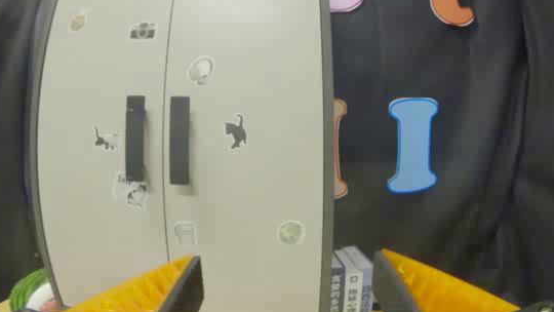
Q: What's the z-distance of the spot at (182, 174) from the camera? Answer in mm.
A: approximately 473 millimeters
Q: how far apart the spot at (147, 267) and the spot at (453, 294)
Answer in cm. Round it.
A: approximately 54 centimeters
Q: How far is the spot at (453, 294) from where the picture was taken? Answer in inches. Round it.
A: approximately 4 inches
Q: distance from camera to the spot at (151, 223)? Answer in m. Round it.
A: approximately 0.52 meters
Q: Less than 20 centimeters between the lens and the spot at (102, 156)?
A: no
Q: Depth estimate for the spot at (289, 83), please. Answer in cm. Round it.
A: approximately 49 centimeters
